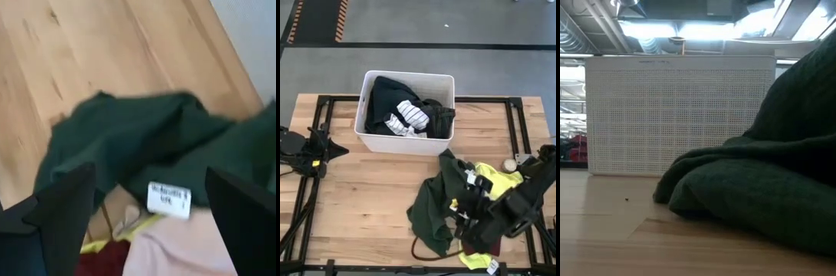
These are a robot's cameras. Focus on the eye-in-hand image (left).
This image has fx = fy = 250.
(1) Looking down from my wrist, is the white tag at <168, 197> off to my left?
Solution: no
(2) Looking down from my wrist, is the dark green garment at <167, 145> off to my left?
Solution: no
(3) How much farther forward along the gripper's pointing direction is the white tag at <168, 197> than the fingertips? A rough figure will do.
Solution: approximately 6in
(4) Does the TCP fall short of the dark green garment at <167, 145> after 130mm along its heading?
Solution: yes
